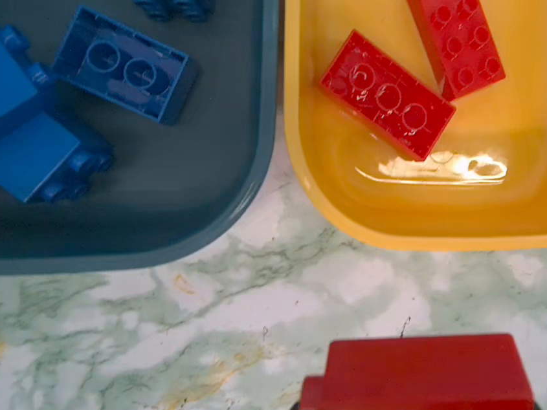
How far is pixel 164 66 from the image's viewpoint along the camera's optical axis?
0.224 metres

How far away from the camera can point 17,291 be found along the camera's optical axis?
0.255 metres

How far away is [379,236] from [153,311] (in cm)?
13.1

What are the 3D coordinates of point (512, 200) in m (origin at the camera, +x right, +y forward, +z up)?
(0.134, 0.220, 0.001)

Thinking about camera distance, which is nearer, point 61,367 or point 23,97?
point 23,97

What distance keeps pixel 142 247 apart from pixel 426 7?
164 millimetres

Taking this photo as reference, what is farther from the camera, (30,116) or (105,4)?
(105,4)

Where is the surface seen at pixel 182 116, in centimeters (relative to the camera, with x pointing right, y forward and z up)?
(-4.1, 23.8, 4.2)

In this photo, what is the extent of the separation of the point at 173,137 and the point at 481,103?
0.538 feet

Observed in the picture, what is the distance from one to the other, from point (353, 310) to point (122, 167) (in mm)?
134

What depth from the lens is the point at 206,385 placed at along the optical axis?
0.821 ft

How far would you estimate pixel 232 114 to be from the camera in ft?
0.771

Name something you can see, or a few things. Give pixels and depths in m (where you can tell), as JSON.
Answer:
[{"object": "orange-yellow tub", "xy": [464, 233]}, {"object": "teal tub", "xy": [33, 257], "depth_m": 0.185}]

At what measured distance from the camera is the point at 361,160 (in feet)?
0.760

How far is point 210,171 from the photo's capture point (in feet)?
0.779

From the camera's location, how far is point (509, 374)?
0.076m

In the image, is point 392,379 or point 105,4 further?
point 105,4

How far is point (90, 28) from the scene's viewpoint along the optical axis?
225mm
